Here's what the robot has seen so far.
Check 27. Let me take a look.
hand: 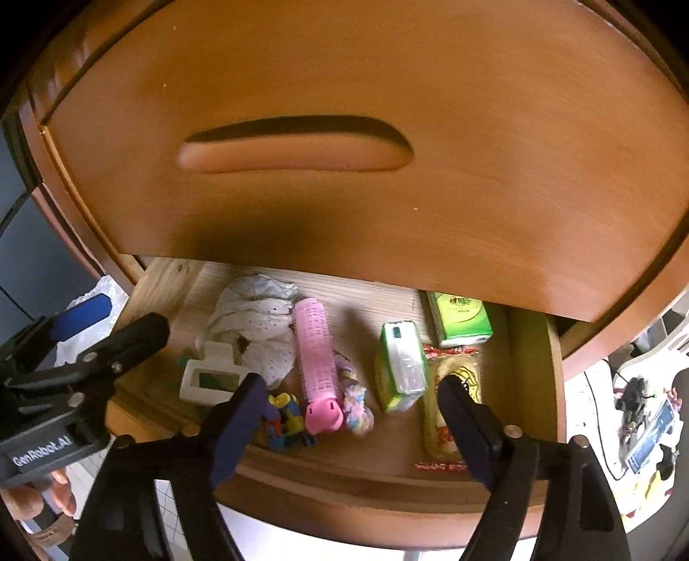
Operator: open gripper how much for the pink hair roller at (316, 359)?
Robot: 0.026 metres.
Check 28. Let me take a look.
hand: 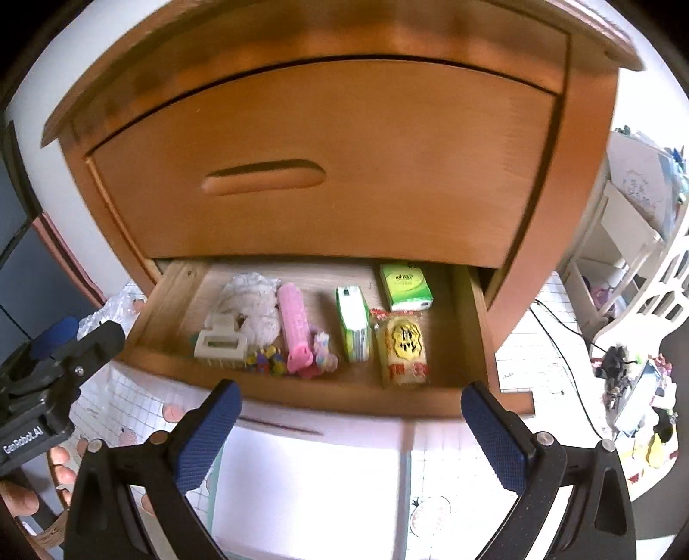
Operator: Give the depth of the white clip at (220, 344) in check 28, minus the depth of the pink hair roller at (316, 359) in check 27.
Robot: 0.053 metres.
